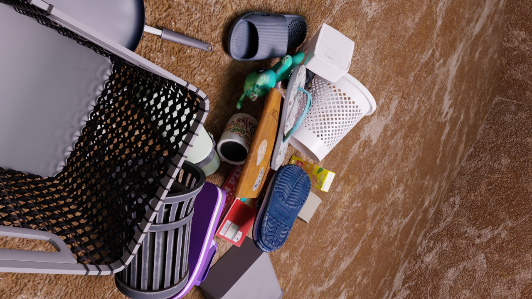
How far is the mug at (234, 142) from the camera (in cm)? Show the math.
Opposite edges: (247, 113), (228, 162)
Actual size parallel to the image plane ≈ 11.7 cm
Apparent size = √((247 − 228)² + (162 − 113)²) = 53 px
Focal length ≈ 380 px
Distance from the camera = focal length × actual size ÷ apparent size = 380 × 11.7 ÷ 53 = 83.9 cm
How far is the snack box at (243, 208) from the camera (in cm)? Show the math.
Opposite edges: (240, 166), (227, 241)
Actual size parallel to the image plane ≈ 18.9 cm
Apparent size = √((240 − 227)² + (241 − 166)²) = 76 px
Distance from the camera = focal length × actual size ÷ apparent size = 380 × 18.9 ÷ 76 = 94.5 cm
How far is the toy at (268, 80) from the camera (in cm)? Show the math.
Opposite edges: (236, 107), (303, 52)
Actual size parallel to the image plane ≈ 19.1 cm
Apparent size = √((303 − 236)² + (107 − 52)²) = 87 px
Distance from the camera = focal length × actual size ÷ apparent size = 380 × 19.1 ÷ 87 = 83.4 cm
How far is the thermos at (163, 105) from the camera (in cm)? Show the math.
Opposite edges: (148, 81), (210, 174)
Actual size parallel to the image plane ≈ 21.6 cm
Apparent size = √((210 − 148)² + (174 − 81)²) = 112 px
Distance from the camera = focal length × actual size ÷ apparent size = 380 × 21.6 ÷ 112 = 73.3 cm
